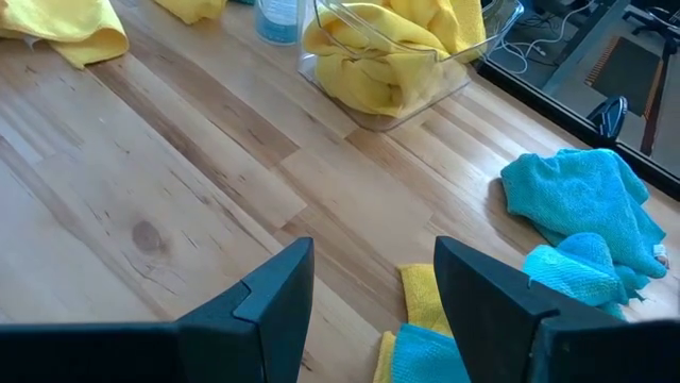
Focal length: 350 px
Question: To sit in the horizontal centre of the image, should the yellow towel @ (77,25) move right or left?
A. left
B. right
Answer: B. right

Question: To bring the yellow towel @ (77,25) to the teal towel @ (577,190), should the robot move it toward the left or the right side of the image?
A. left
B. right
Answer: B. right

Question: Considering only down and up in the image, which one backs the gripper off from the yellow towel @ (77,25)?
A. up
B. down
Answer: B. down

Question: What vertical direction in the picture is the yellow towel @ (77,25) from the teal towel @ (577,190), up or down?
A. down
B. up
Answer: B. up

